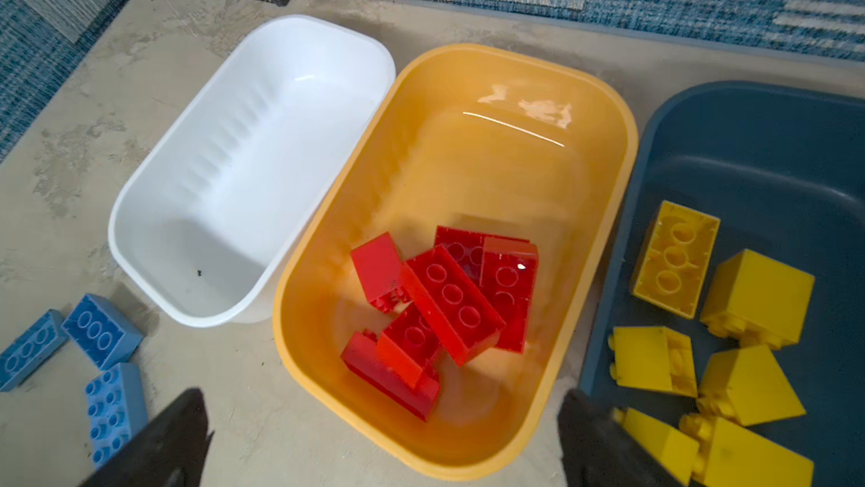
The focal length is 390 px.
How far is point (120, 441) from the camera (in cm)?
28.1
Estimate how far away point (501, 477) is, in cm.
23.6
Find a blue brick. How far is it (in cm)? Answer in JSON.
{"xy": [113, 393], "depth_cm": 29.4}
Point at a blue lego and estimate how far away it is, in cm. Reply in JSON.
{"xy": [29, 350], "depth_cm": 34.7}
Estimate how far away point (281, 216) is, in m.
0.344
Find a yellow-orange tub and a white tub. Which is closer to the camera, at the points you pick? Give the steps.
Yellow-orange tub: at (497, 145), depth ≈ 31.4 cm
White tub: at (215, 205), depth ≈ 36.8 cm
Comparison: 31.4 < 36.8
Closer: yellow-orange tub
